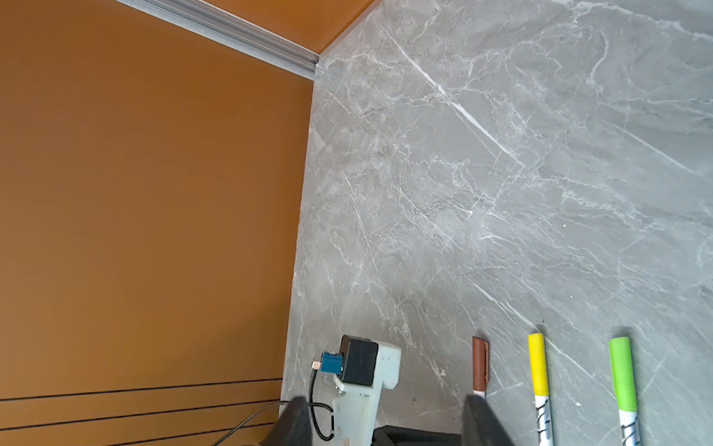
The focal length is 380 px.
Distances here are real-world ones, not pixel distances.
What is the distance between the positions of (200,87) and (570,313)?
2.337 ft

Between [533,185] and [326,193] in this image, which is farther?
[326,193]

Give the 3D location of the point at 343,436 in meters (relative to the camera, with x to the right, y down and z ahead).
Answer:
(-0.009, 0.155, 0.313)

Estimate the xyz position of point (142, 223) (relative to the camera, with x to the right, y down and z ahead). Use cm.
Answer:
(-35.6, -0.1, 67.5)

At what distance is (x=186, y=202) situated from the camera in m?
0.71

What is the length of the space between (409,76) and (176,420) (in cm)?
64.1

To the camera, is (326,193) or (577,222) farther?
(326,193)

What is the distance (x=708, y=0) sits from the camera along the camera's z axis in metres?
0.23

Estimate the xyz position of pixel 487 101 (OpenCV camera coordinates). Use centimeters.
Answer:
(13.7, -11.9, 38.0)

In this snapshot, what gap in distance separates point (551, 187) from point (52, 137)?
0.71m

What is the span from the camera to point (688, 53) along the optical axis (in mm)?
234

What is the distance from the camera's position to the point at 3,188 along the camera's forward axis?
0.59 metres

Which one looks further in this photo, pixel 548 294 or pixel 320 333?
pixel 320 333

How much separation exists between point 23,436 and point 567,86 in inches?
31.35

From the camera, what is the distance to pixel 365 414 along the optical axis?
0.986ft

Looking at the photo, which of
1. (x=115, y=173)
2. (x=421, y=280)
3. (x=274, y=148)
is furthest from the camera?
(x=274, y=148)

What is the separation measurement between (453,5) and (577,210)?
0.29 m

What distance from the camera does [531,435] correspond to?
11.80 inches

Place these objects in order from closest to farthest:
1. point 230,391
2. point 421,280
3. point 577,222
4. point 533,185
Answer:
1. point 577,222
2. point 533,185
3. point 421,280
4. point 230,391

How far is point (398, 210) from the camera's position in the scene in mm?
484

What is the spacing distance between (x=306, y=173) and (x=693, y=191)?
0.62 m

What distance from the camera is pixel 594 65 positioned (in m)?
0.29

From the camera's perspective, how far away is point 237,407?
0.73 m
